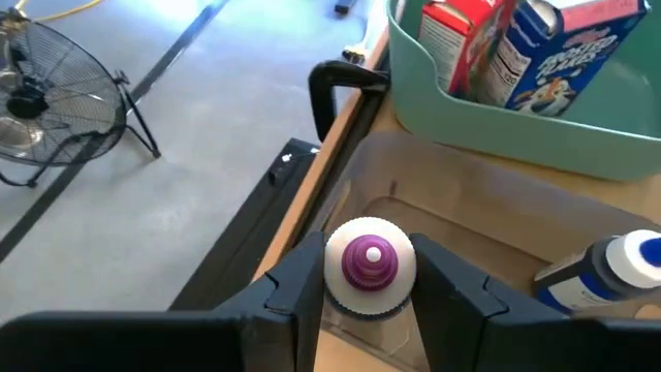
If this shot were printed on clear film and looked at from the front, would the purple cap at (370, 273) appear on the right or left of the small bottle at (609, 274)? left
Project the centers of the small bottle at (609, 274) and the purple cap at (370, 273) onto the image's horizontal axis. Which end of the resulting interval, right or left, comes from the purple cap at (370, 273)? left
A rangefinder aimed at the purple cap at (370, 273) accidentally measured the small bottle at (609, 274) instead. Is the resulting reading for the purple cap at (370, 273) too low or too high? too high
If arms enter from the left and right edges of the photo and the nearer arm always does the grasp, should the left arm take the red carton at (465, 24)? no
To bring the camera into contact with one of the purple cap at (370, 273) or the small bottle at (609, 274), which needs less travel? the purple cap
